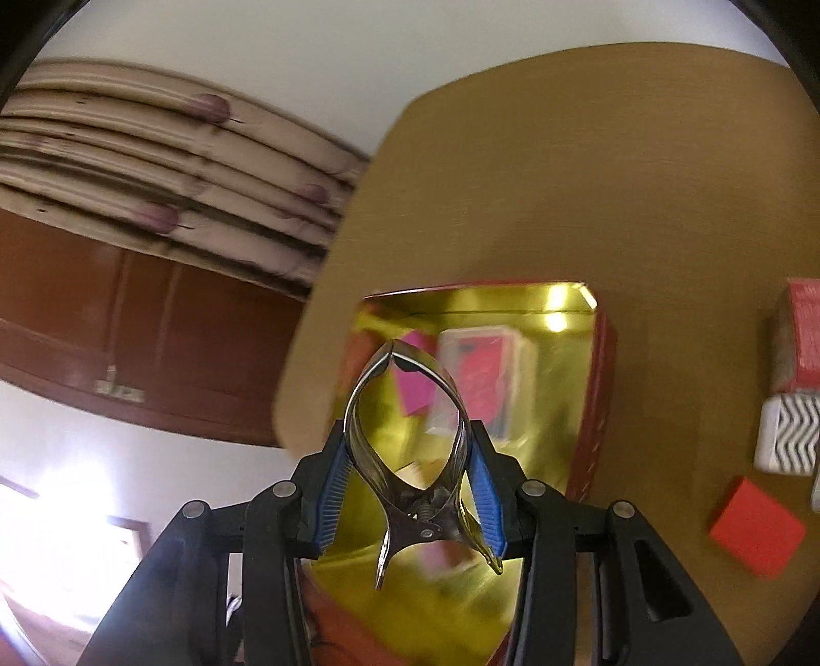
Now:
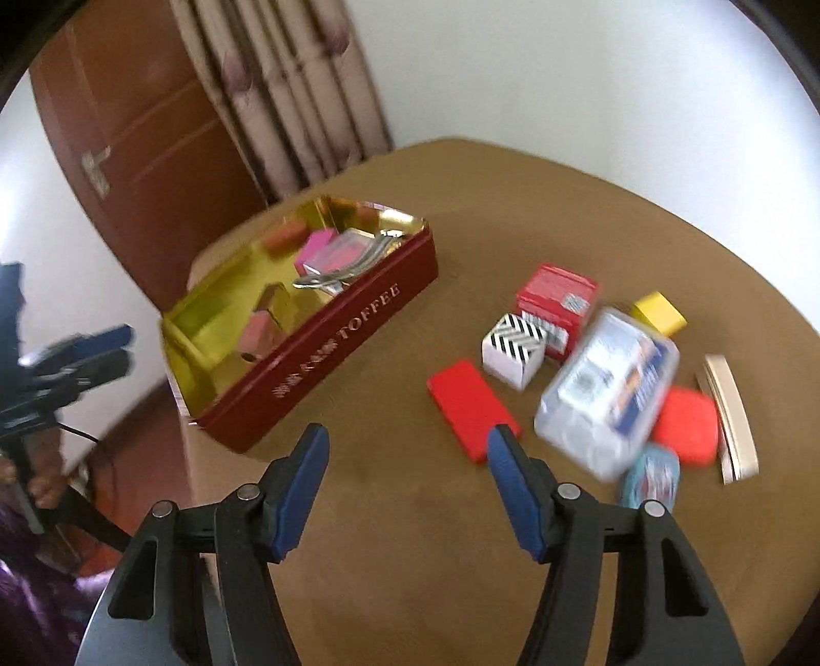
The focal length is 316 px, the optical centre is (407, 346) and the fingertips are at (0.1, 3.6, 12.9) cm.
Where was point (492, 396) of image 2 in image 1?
[780, 508]
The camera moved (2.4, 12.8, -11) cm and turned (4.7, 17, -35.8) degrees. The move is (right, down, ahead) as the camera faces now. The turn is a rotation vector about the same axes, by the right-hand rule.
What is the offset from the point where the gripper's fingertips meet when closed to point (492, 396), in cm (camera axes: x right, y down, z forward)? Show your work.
Match in image 1: (780, 508)
Lens distortion: too large to triangulate
Depth ~ 18.1 cm
Right of the camera ~ 5.0 cm
Down from the camera ~ 3.0 cm
From the fingertips = (right, down, depth) - fingertips = (5.0, 3.0, 18.1) - (0.1, 3.6, 12.9) = (4.9, -0.6, 5.2) cm
Between the fingers? no
